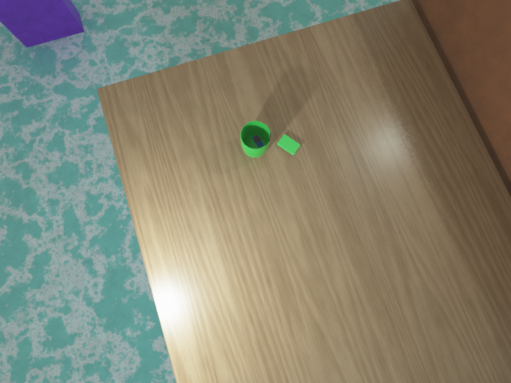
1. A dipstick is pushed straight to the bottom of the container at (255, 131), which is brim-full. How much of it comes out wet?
7.5 centimeters
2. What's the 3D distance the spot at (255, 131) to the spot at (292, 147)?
10.4 centimeters
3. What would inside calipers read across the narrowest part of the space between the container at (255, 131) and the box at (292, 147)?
2.5 centimeters
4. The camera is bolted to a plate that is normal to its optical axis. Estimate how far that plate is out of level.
12 degrees
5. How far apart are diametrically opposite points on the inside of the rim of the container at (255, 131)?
6.8 centimeters
